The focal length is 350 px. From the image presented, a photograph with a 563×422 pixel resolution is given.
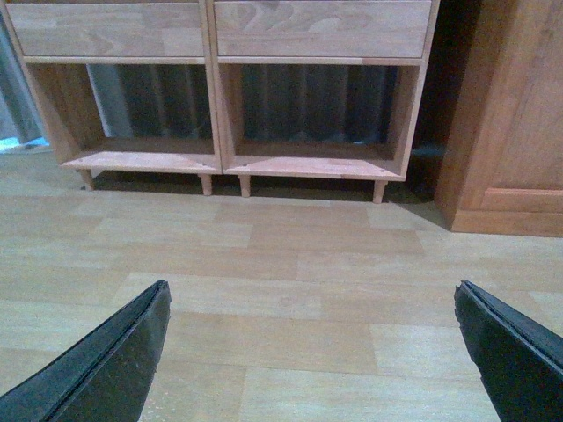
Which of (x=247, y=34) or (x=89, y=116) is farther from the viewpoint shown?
(x=89, y=116)

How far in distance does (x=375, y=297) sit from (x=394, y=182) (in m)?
0.590

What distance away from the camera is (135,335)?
8.0 cm

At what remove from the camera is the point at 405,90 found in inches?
41.05

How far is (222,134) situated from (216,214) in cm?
25.7

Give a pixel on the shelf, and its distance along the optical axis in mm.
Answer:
(215, 98), 1030 mm

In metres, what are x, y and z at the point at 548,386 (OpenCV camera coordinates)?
(0.054, 0.035, 0.070)

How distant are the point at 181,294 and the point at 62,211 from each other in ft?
2.022

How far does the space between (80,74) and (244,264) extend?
932 millimetres

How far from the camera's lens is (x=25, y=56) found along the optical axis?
1.012m

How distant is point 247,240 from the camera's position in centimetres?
101.4

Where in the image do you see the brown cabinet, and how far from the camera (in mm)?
[510,122], 860 mm

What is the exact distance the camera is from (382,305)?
0.804 metres

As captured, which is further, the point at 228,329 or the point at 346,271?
the point at 346,271

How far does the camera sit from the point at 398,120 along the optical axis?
1.121m

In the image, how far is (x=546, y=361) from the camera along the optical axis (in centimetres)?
7.0

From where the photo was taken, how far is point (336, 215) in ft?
3.654

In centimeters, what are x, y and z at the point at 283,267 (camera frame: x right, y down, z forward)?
(0.7, 13.8, 91.5)
